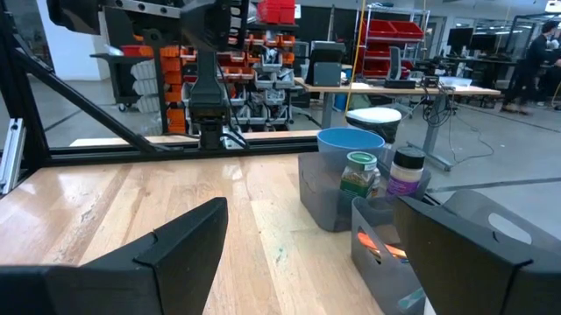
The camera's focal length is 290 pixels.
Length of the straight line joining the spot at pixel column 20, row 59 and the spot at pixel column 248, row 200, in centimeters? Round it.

around 50 cm

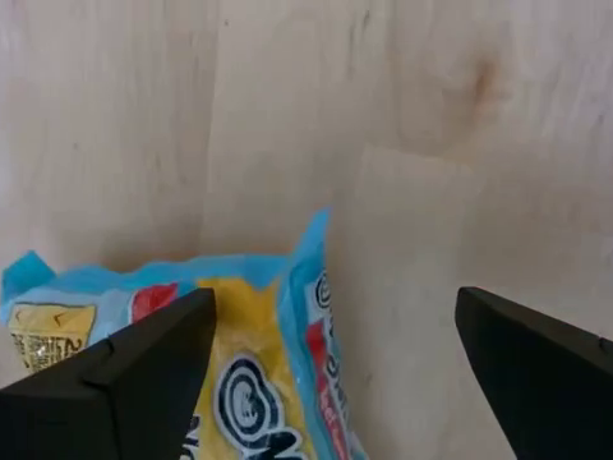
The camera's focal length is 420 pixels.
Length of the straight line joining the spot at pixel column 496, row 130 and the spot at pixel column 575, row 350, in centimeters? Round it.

around 6 cm

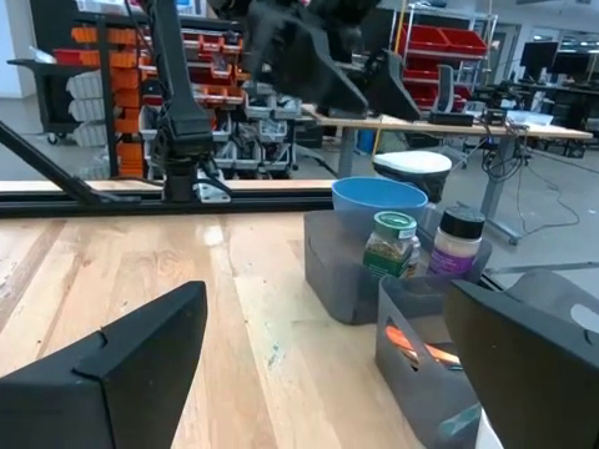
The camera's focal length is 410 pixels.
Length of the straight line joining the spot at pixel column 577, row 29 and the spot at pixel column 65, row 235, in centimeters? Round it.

around 639 cm

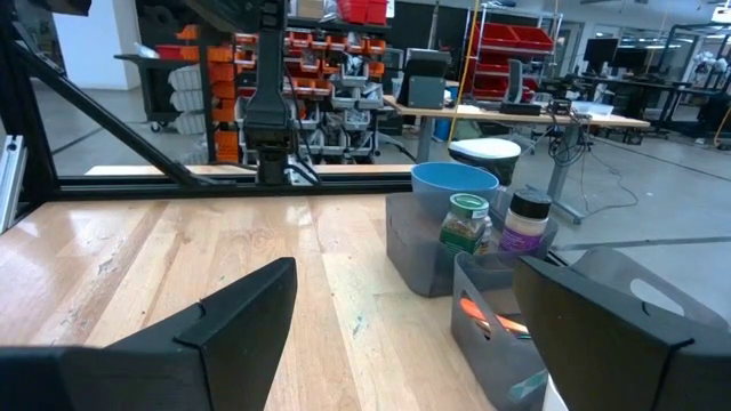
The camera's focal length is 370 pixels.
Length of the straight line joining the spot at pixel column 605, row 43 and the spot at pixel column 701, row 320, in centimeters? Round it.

around 550 cm

